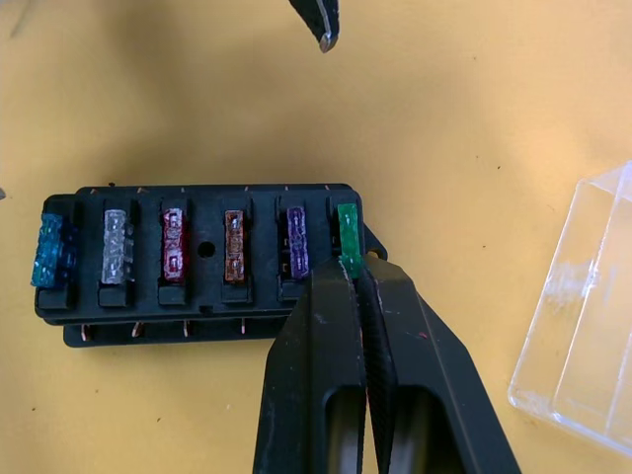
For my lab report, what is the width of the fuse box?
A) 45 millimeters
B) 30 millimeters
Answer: A) 45 millimeters
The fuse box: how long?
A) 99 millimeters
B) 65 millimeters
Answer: A) 99 millimeters
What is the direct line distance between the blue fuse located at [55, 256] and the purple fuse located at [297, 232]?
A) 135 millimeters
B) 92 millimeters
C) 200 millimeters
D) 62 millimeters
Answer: D) 62 millimeters
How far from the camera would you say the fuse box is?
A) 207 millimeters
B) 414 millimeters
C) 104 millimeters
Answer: C) 104 millimeters
